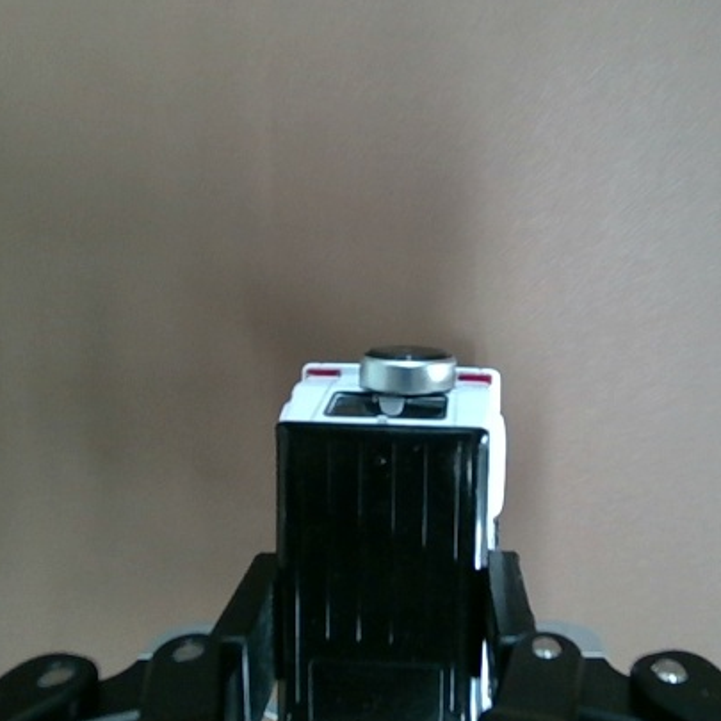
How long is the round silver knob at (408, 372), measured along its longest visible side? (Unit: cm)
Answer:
My estimate is 1.9 cm.
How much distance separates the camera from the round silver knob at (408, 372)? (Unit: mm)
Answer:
That's 139 mm.
